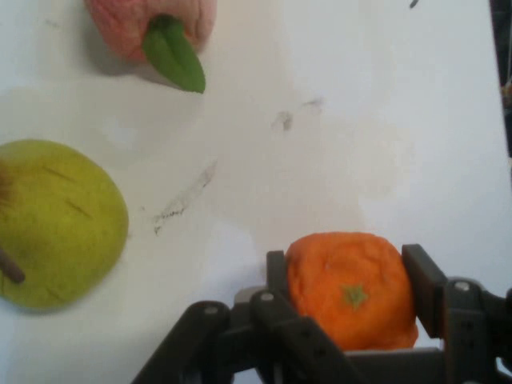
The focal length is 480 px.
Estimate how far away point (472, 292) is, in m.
0.133
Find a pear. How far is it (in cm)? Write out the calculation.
Pixel: (65, 212)
Opposite edges: (64, 146), (64, 305)
Size in the image = 305 - 146 = 159 px
Physical size ≈ 7.1 cm
Depth = focal length × physical size / size in the image = 480 × 7.1 / 159 = 21.4 cm
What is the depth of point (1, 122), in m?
0.268
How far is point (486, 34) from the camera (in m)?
0.286
